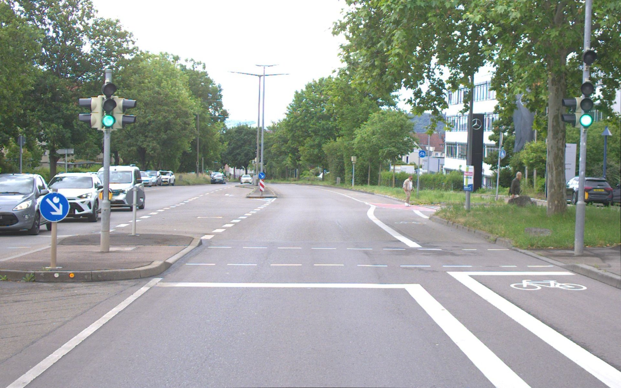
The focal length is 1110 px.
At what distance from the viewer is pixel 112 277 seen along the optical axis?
1533cm

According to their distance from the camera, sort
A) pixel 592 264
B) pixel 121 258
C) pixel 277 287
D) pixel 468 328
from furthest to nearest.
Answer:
pixel 121 258
pixel 592 264
pixel 277 287
pixel 468 328

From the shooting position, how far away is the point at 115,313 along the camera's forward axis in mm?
11754

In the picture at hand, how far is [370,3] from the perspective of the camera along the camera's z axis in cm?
2935

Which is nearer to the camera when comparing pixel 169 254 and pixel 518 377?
pixel 518 377

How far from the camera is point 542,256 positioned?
20139 millimetres

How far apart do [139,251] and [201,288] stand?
5.75 metres

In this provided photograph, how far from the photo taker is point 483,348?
384 inches

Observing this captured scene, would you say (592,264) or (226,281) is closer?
(226,281)

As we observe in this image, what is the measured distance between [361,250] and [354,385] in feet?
43.0

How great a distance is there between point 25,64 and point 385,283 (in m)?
32.4

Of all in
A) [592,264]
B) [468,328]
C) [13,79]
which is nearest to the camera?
[468,328]

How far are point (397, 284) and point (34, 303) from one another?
4.97m

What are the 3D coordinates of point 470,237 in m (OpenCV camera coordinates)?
(3.83, 1.10, 26.25)

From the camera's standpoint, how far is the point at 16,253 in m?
19.8

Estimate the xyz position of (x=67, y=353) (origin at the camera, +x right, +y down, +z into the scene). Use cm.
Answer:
(-202, 136, 927)

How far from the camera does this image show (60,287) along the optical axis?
1443cm

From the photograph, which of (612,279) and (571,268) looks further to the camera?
(571,268)

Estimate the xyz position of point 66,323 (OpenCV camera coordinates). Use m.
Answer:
(-2.43, 1.33, 11.13)

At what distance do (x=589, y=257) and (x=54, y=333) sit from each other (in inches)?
466

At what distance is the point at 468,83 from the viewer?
35338 millimetres

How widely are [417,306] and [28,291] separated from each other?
490 cm

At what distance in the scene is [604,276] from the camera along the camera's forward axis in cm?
1578
